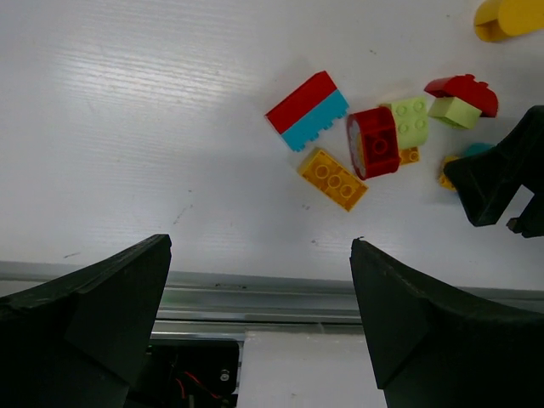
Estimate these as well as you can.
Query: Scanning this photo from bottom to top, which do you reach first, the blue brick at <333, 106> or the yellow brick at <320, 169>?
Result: The yellow brick
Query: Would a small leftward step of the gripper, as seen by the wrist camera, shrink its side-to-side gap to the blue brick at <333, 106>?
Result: No
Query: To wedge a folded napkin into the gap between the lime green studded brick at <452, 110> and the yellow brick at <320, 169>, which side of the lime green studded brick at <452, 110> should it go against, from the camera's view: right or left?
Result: Left
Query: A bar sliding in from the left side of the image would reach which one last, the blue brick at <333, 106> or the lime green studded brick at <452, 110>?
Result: The lime green studded brick
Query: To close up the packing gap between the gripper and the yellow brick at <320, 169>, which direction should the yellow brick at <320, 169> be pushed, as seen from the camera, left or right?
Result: Left
